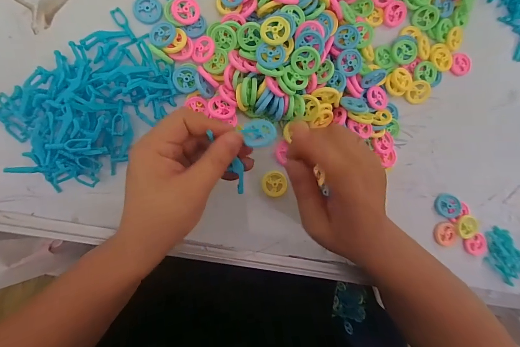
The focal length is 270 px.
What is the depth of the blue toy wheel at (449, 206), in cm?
34.5
